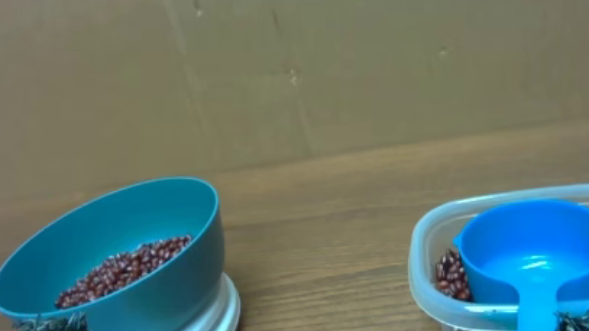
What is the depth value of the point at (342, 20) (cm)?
56.7 cm

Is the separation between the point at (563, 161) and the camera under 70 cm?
yes

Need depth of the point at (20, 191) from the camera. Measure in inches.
31.5 in

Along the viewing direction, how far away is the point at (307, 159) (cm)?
64.9 cm

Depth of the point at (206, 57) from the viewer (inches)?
24.7 in

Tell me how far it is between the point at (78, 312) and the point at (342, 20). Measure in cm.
42.9 cm

